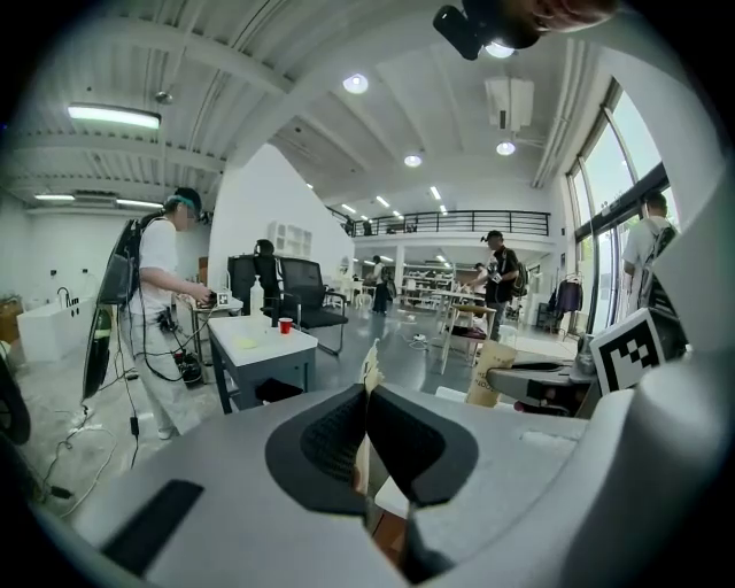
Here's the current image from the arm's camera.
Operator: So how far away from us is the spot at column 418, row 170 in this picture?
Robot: Depth: 17.5 feet.
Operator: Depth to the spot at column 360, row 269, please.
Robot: Close to 21.5 feet.
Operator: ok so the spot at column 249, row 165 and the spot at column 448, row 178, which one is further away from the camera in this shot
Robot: I think the spot at column 448, row 178.
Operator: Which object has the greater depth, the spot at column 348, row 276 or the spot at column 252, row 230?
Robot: I'd go with the spot at column 348, row 276.
